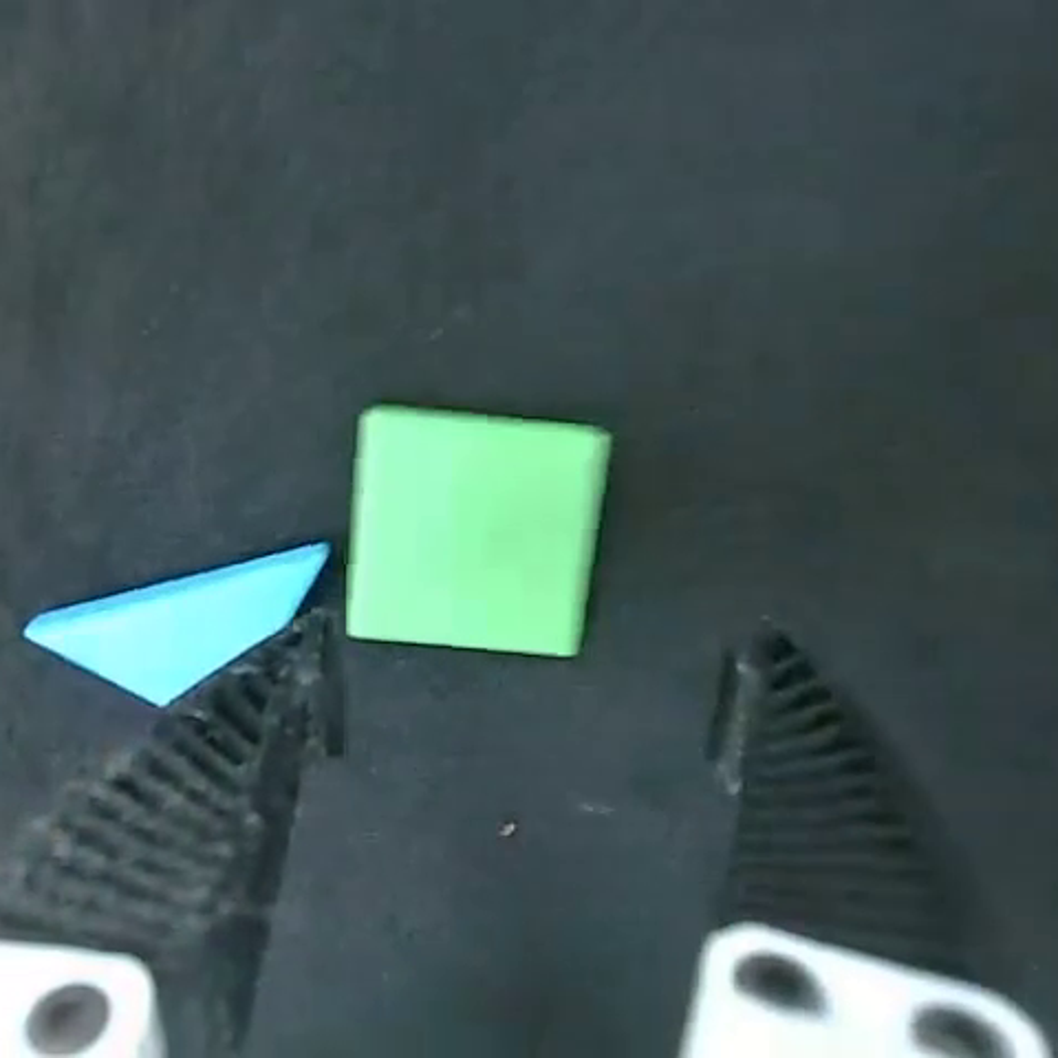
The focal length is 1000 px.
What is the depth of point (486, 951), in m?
0.176
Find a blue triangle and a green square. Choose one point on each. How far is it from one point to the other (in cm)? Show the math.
Blue triangle: pixel (179, 620), depth ≈ 15.4 cm
Green square: pixel (481, 532), depth ≈ 14.8 cm
Difference across the image ≈ 4.8 cm
Depth difference = 15.4 - 14.8 = 0.6 cm
Straight-line distance = √(difference across the image² + depth difference²) = √(4.8² + 0.6²) = 4.8 cm
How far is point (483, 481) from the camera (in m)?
0.146
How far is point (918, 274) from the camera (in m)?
0.149
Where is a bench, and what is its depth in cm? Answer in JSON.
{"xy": [814, 221], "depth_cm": 14.7}
